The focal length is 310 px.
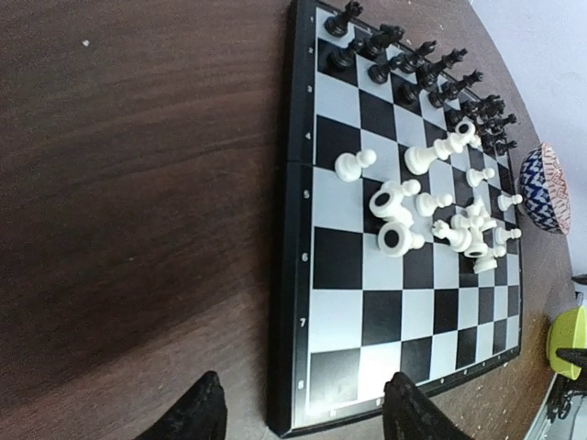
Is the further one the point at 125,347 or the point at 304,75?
the point at 304,75

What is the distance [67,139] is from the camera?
0.376 feet

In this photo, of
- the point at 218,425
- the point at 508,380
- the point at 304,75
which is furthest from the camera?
the point at 508,380

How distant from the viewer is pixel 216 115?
15.5 cm

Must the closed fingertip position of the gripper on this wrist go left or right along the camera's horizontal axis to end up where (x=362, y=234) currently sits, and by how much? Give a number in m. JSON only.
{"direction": "right", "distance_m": 0.032}

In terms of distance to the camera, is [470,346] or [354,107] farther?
[470,346]

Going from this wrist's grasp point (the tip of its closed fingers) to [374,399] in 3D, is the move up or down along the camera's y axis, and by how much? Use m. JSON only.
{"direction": "down", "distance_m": 0.045}

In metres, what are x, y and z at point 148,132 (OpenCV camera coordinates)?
(-0.076, -0.048, 0.135)

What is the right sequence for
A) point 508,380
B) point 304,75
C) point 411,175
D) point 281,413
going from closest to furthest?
point 281,413 < point 304,75 < point 411,175 < point 508,380

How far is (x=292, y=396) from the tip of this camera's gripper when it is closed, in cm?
4.9

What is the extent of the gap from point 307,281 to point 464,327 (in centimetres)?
14.3

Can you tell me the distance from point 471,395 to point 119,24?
39.5 cm

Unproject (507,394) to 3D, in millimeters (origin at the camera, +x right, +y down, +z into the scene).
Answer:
(239, 192, 268)

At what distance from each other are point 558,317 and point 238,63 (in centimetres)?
51.3

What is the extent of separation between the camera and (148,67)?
0.138 m

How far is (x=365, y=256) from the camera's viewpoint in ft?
0.547

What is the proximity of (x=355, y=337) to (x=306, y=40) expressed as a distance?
0.597ft

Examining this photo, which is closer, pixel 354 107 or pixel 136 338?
pixel 136 338

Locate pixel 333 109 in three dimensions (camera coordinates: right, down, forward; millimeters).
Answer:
(19, -70, 172)

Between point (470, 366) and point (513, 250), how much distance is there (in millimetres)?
135

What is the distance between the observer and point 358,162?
166 millimetres

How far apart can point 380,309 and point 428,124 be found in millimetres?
148

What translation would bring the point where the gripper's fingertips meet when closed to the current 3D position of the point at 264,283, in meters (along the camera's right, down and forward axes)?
(-0.020, -0.025, 0.061)

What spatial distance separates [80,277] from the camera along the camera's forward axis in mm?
112

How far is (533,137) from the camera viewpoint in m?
0.418

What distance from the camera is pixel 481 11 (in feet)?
1.469

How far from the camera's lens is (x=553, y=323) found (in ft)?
1.132
